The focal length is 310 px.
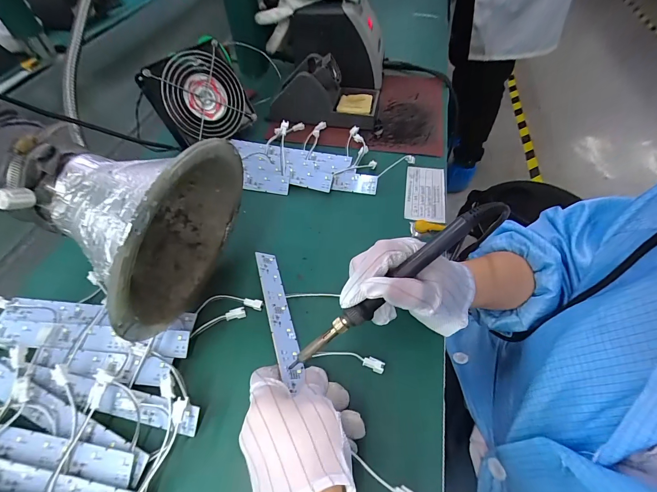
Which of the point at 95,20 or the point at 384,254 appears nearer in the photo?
the point at 384,254

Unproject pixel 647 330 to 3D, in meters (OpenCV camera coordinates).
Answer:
(0.208, 0.055, 0.204)

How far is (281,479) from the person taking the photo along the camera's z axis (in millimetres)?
181

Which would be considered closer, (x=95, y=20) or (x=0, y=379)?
(x=0, y=379)

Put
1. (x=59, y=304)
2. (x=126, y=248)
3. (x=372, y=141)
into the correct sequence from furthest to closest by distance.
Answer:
(x=372, y=141) > (x=59, y=304) > (x=126, y=248)

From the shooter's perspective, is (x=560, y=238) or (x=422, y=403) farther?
(x=560, y=238)

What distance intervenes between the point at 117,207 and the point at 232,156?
0.333 feet

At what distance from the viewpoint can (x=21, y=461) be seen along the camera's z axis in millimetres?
241

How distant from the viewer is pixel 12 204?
0.709 feet

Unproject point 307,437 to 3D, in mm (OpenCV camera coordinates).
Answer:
(-13, 121, 197)

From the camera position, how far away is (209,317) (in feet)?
1.042

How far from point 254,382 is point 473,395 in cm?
29.6

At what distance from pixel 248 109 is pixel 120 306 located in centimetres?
37.1

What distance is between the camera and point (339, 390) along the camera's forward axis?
10.56 inches

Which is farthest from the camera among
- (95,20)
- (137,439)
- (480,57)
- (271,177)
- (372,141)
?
(480,57)

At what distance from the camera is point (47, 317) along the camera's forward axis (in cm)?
31.1

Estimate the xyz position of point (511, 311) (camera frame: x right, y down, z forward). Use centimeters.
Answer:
(20.0, 7.1, 34.2)

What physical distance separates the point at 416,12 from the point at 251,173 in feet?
2.744

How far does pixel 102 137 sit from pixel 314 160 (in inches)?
9.85

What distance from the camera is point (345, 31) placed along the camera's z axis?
56.8 cm

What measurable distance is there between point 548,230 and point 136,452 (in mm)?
438

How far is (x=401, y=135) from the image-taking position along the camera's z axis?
1.617 feet

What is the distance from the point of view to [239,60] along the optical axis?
0.625 meters
